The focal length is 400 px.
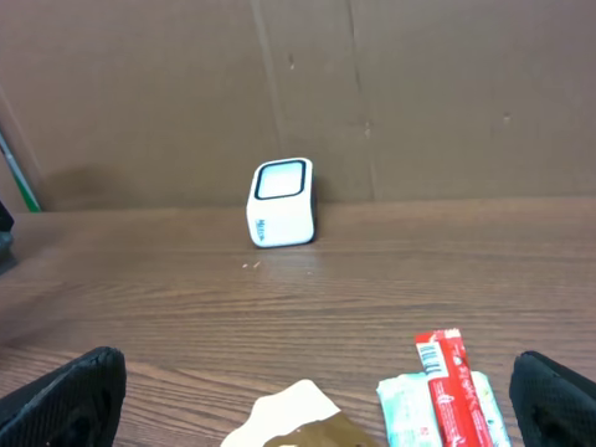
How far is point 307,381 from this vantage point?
309mm

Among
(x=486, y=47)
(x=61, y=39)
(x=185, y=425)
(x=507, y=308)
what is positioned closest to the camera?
(x=185, y=425)

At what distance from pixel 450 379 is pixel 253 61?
525 millimetres

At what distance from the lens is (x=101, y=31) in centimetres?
70.1

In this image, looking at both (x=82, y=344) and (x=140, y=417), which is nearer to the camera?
(x=140, y=417)

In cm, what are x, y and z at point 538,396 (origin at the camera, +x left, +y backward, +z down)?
(-5.0, -8.0, 3.6)

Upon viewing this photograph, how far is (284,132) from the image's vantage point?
0.647 metres

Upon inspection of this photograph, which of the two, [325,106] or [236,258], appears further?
[325,106]

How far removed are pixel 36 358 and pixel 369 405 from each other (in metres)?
0.360

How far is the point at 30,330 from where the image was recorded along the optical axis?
49.4 centimetres

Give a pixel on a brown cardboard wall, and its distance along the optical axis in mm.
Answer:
(486, 99), 509 mm

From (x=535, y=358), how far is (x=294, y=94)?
0.577m

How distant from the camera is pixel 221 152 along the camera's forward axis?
2.341 ft

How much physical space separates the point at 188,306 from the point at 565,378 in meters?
0.442

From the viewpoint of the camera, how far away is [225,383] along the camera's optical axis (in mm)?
349

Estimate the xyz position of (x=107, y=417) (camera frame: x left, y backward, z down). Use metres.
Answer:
(0.042, -0.090, 0.043)

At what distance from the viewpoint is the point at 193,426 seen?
0.315 m

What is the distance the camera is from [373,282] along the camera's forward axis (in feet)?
1.430
